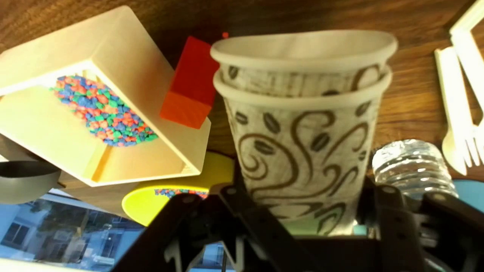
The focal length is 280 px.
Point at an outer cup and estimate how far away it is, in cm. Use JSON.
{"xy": [303, 136], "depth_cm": 10.0}
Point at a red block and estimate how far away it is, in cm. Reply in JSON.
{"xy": [187, 106], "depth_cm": 17.8}
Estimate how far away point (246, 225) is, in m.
0.093
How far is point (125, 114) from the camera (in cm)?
26.9
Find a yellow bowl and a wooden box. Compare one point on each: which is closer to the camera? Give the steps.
Yellow bowl: at (145, 200), depth ≈ 34.8 cm
Wooden box: at (104, 48), depth ≈ 16.6 cm
Comparison: 16.6 < 34.8
Closer: wooden box
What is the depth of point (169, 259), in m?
0.088
